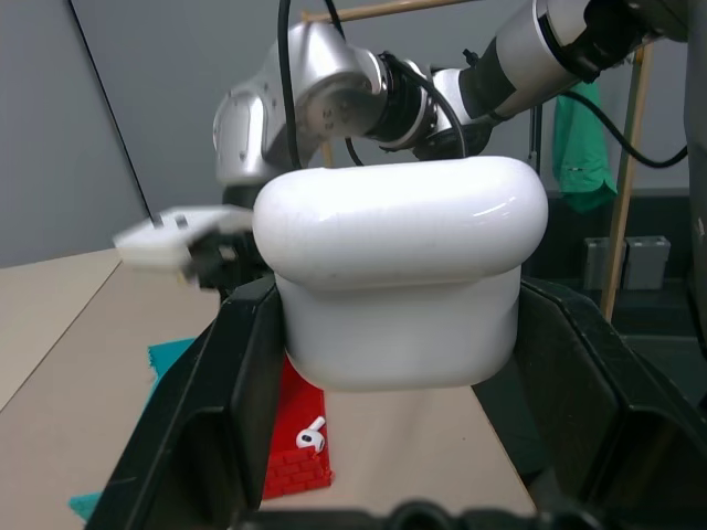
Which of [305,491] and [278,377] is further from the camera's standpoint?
[305,491]

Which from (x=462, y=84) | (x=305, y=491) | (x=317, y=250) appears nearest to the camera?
(x=317, y=250)

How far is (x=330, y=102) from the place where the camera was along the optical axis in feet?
0.902

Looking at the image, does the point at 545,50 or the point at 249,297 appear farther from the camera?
the point at 545,50

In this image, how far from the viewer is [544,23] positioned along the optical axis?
0.284 m

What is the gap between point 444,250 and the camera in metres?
0.073

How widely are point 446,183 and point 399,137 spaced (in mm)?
291

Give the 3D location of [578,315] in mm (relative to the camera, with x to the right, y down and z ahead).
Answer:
(38, 8, 73)

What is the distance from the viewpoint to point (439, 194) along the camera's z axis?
0.073 m

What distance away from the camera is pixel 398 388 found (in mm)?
92

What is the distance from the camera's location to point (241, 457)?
65mm

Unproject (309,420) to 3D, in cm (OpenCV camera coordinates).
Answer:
(-3.1, 10.3, 29.5)

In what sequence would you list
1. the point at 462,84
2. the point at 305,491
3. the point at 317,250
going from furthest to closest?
1. the point at 462,84
2. the point at 305,491
3. the point at 317,250

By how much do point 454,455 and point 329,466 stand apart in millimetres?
75

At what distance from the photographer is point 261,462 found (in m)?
0.072

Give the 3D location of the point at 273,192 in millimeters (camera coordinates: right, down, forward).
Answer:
(-14, -13, 76)

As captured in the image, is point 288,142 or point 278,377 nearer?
point 278,377

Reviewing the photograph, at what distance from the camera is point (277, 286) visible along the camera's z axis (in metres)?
0.090

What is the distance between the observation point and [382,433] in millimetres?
282

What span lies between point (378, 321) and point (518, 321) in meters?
0.031

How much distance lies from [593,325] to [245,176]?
23.5 cm

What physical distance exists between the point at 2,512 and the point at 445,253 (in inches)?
13.55
